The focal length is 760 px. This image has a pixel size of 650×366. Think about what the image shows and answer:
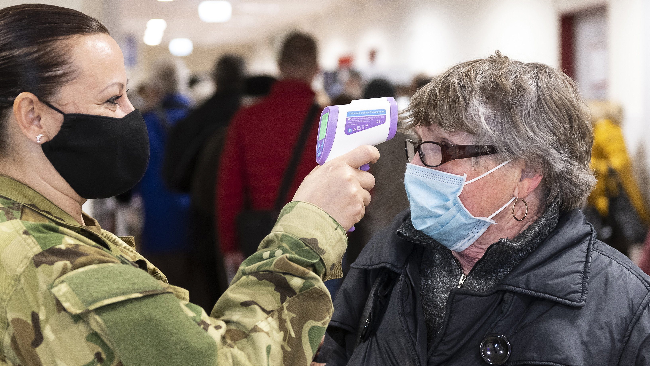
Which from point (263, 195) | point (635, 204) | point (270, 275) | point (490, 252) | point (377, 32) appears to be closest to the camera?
point (270, 275)

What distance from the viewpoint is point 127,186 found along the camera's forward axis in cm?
131

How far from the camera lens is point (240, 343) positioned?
3.53 ft

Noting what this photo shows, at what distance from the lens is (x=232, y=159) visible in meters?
3.77

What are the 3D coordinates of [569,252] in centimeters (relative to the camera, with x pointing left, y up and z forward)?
(-47, -14, 151)

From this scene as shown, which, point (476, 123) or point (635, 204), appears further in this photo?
point (635, 204)

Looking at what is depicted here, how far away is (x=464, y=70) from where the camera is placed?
5.46ft

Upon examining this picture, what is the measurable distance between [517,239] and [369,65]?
10.1 metres

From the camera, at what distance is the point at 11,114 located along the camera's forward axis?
1.16 meters

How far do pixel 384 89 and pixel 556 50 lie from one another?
3.81 m

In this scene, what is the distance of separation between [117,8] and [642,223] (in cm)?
443

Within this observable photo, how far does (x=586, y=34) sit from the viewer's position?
7.77 m

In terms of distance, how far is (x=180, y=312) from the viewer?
1.02m

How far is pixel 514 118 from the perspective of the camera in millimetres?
1615

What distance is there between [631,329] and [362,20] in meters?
12.5

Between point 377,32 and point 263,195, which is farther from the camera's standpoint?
point 377,32

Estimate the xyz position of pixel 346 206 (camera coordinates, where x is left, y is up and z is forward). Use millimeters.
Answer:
(-34, -37, 1216)

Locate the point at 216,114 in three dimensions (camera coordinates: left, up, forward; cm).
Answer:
(68, 43, 473)

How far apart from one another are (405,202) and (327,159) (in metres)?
2.17

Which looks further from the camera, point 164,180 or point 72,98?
point 164,180

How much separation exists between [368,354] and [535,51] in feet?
23.9

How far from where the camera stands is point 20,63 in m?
1.13

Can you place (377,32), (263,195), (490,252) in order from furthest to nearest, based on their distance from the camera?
(377,32)
(263,195)
(490,252)
